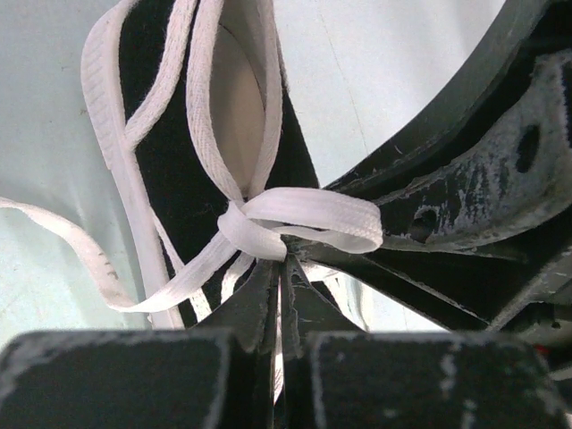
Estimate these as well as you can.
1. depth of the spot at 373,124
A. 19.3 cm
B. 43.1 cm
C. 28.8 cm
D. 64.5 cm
C
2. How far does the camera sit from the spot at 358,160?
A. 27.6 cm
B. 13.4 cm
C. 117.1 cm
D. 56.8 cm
A
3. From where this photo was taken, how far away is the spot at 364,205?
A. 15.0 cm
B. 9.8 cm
B
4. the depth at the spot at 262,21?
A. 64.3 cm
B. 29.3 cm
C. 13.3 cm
C
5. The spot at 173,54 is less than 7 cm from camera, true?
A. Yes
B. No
B
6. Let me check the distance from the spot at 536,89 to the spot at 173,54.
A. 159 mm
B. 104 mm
B
